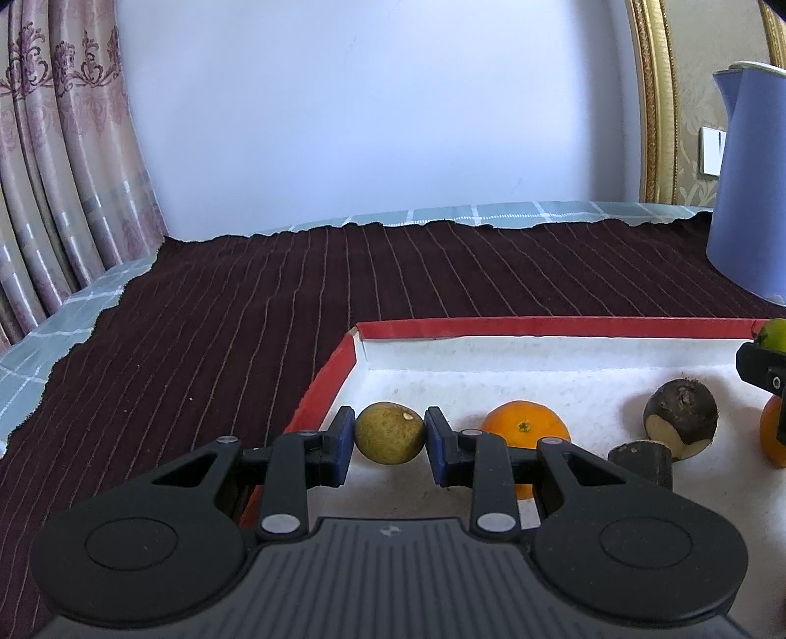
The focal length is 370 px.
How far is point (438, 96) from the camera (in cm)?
61.5
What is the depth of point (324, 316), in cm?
29.9
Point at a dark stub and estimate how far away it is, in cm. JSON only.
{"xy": [639, 457], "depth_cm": 11.1}
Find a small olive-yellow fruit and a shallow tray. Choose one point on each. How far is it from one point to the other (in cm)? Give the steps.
Small olive-yellow fruit: pixel (389, 432), depth ≈ 13.6 cm
Shallow tray: pixel (541, 327), depth ≈ 19.0 cm
Difference in the image plane ≈ 9.2 cm
Depth difference = 19.0 − 13.6 = 5.4 cm
Distance = √(difference in the image plane² + depth difference²) = √(9.2² + 5.4²) = 10.7 cm
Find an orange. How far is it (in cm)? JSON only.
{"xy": [524, 426], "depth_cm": 13.6}
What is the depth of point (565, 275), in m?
0.30
